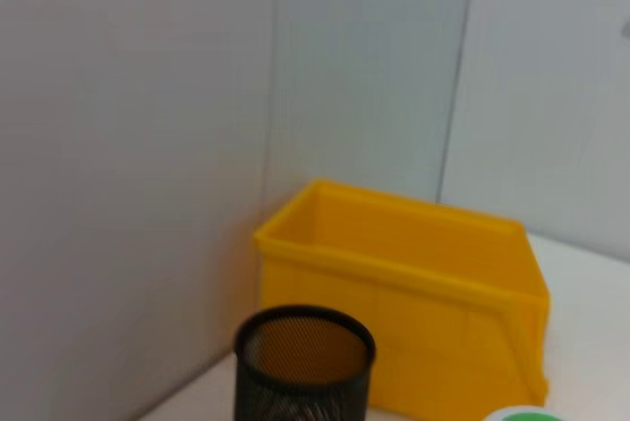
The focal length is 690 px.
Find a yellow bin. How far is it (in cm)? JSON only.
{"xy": [444, 284], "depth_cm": 45.9}
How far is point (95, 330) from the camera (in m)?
0.428
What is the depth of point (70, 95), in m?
0.369
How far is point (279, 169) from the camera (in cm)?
56.8
